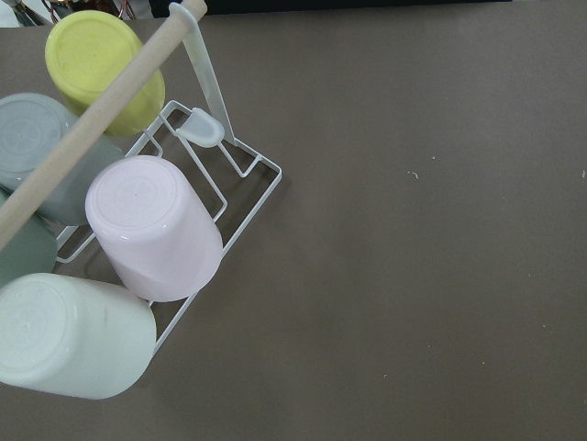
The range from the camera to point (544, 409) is 14 inches.
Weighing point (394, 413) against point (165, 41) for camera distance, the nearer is point (165, 41).
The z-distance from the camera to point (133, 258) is 10 inches.
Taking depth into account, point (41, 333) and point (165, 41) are 7 inches apart.
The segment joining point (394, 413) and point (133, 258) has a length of 10 inches.
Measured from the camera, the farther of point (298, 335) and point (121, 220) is point (298, 335).
